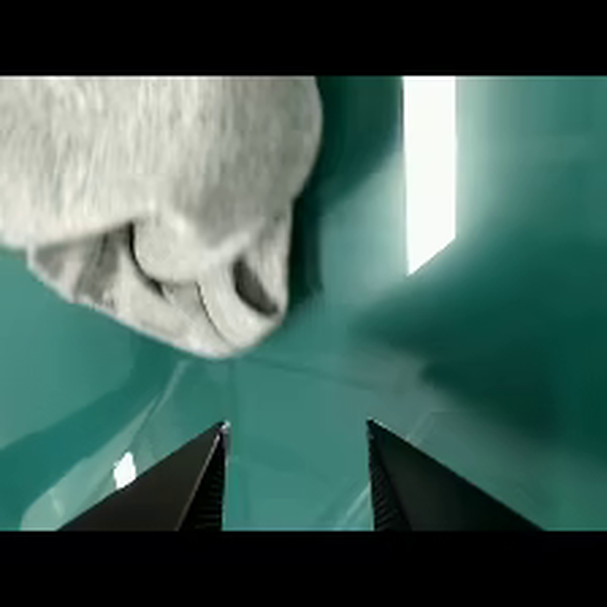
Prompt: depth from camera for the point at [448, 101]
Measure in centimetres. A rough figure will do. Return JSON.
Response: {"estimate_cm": 15}

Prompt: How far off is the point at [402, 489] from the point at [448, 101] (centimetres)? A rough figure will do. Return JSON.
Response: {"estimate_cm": 9}

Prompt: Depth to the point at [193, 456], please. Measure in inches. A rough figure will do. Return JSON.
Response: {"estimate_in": 6}

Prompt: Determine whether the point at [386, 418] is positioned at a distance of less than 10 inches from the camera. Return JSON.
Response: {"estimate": true}

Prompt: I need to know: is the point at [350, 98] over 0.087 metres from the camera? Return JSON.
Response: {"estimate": true}

